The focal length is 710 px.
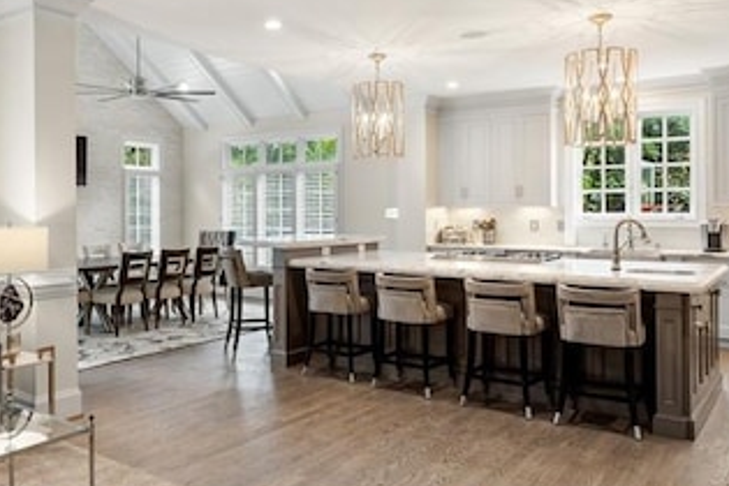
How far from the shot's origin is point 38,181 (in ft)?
13.7

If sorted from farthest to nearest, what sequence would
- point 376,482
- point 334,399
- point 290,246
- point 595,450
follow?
point 290,246, point 334,399, point 595,450, point 376,482

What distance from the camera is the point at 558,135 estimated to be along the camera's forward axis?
8.68m

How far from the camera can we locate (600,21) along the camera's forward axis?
5.48 metres

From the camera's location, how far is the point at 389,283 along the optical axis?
17.3ft

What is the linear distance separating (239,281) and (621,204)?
456 centimetres

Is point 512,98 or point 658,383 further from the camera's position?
point 512,98

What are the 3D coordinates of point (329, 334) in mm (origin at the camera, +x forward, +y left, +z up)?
(6105, 327, -782)

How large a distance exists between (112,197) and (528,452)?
25.4 ft

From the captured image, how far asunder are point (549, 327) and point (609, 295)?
76 cm

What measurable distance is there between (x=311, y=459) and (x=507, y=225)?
5922mm

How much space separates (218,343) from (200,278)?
1.81m

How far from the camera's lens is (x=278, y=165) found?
35.5 ft

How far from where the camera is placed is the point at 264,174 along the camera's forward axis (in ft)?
35.8

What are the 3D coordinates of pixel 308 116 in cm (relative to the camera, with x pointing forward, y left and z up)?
(1050, 87, 187)

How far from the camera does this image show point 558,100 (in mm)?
8664

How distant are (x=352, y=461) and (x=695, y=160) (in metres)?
5.85

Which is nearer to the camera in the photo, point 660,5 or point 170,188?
point 660,5

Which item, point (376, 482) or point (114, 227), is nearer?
point (376, 482)

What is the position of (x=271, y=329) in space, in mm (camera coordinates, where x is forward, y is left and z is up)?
(6671, 904, -823)

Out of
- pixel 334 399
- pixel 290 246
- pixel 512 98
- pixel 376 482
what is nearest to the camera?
pixel 376 482

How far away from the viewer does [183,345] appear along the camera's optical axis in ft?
23.1

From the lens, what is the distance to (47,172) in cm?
425
